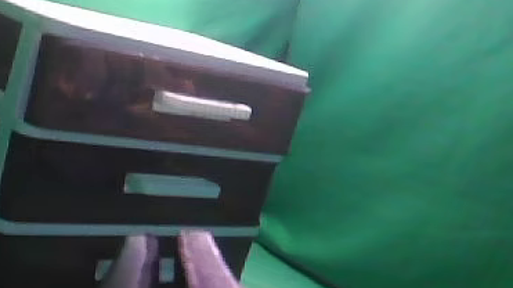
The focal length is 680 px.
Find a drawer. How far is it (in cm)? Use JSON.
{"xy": [56, 180], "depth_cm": 61.1}
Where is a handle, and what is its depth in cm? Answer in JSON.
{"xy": [166, 101], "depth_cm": 62.7}
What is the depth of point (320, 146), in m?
0.97
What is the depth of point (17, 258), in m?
0.61
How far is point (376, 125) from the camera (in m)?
0.90
